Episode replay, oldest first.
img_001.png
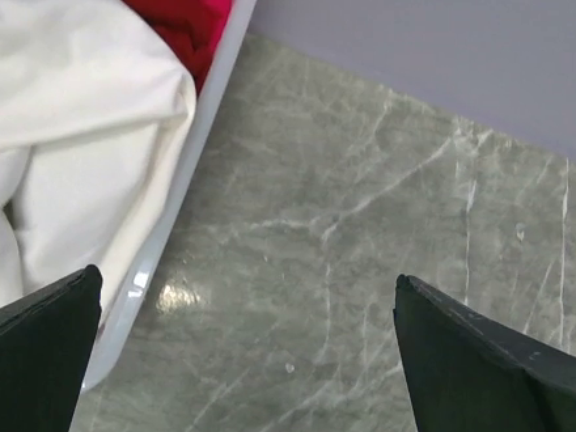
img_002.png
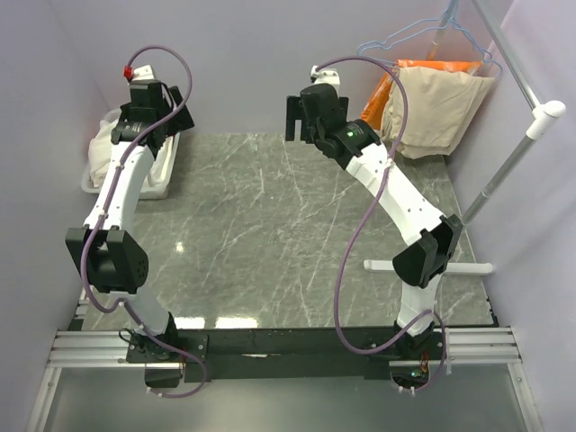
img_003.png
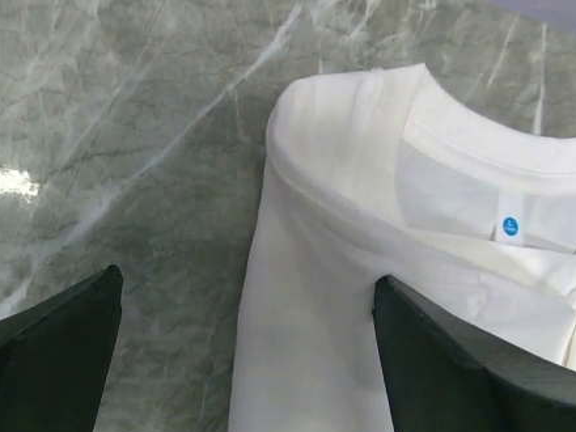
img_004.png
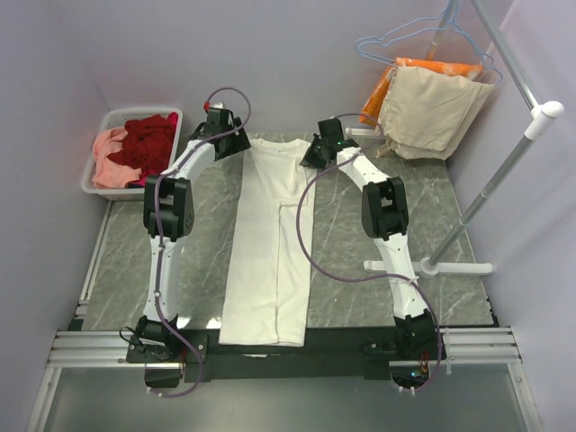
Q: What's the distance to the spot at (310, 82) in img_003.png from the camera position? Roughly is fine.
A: 200 millimetres
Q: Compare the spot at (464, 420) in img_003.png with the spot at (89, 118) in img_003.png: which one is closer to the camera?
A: the spot at (464, 420) in img_003.png
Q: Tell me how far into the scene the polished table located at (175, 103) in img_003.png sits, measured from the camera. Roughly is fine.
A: 185 millimetres
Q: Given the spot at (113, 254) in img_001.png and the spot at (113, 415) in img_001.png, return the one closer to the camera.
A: the spot at (113, 254) in img_001.png
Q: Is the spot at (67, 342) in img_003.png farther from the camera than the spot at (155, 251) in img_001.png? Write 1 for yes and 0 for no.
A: 0
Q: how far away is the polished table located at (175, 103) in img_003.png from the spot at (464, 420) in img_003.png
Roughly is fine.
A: 143 millimetres
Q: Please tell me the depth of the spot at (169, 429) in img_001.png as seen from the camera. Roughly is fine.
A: 394 millimetres
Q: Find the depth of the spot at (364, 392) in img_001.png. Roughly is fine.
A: 431 millimetres
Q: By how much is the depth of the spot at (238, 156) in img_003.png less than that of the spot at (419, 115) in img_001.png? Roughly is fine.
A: 297 millimetres
